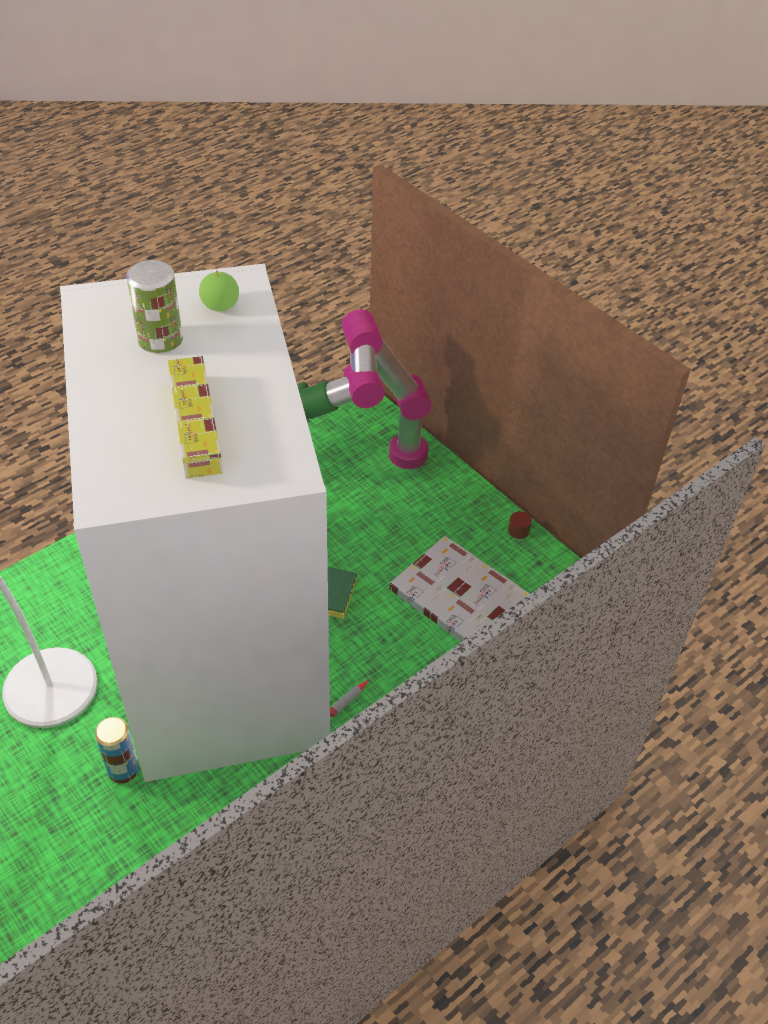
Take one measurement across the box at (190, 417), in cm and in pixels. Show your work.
Real size: about 4.8 cm
Opposite edges: (176, 419), (213, 414)
Size in pixels = sqrt((213 - 176)^2 + (419 - 414)^2) = 37 px
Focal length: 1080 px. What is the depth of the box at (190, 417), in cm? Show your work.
Distance = focal length * real size / size in pixels = 1080 * 4.8 / 37 = 140.1 cm
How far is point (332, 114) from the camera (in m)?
4.62
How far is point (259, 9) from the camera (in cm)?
438.2
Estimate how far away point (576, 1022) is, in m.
2.18
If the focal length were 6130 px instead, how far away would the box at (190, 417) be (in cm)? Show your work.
Distance = focal length * real size / size in pixels = 6130 * 4.8 / 37 = 795.2 cm
